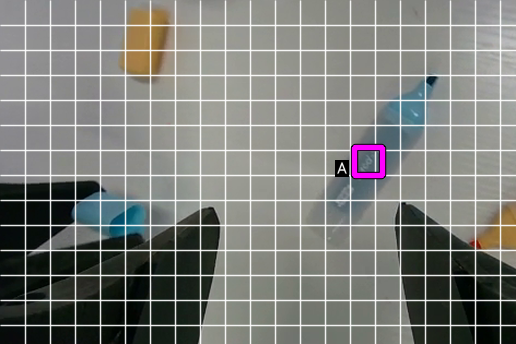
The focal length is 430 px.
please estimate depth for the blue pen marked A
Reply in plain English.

The distance from the camera to the blue pen marked A is 22.4 cm.

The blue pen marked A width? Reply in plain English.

The physical width of the blue pen marked A comes out to 2.7 cm.

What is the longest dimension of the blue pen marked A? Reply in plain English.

The estimate for the length of the blue pen marked A is 10.9 cm.

